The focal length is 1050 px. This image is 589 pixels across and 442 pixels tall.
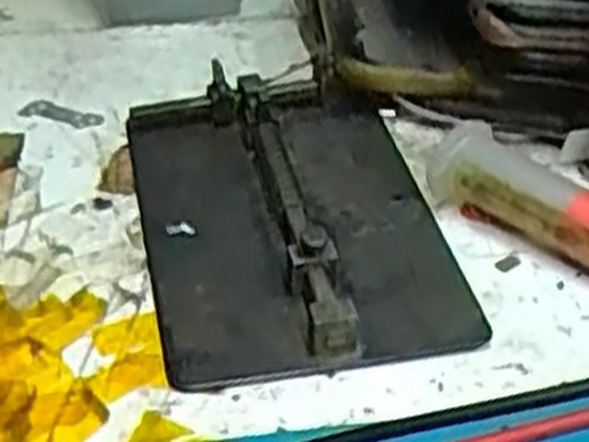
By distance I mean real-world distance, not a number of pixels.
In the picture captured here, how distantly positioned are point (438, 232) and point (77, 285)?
0.321ft

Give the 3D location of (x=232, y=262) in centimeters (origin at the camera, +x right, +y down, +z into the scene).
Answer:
(-1.6, 1.1, 27.4)

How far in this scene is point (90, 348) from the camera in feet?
0.825

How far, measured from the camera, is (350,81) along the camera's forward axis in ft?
1.066

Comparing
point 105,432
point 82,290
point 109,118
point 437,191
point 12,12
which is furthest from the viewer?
point 12,12

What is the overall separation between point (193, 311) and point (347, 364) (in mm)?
41

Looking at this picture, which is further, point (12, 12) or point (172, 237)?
point (12, 12)

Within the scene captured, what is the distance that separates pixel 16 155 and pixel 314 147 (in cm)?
9.0

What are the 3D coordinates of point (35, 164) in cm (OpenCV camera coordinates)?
(-7.7, -1.7, 31.2)

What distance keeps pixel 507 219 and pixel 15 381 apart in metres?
0.134

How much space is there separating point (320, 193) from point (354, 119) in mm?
37

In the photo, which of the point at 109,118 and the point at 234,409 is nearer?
the point at 234,409

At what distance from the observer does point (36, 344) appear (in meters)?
0.251

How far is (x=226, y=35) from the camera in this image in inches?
15.02

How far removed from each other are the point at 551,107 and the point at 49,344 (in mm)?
165

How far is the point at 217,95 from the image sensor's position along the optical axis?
0.326m

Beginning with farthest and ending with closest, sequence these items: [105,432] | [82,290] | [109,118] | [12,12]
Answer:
[12,12], [109,118], [82,290], [105,432]

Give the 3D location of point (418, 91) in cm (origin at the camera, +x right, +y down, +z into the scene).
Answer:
(3.9, -4.1, 32.9)

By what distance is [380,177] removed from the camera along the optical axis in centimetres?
30.1

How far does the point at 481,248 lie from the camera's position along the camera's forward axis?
285 millimetres

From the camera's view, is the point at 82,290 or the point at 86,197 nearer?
the point at 82,290

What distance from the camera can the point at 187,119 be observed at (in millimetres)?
326

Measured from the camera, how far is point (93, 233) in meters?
0.290
